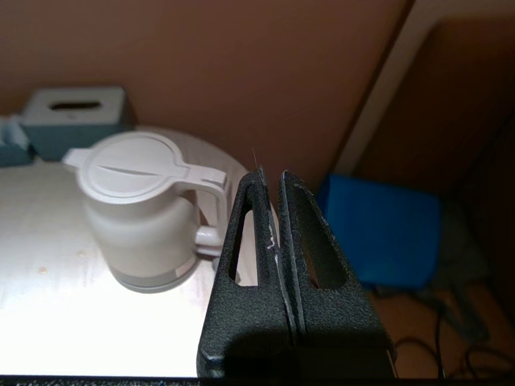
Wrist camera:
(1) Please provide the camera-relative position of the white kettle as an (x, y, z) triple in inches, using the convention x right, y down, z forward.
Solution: [-5.0, -0.8, 15.1]
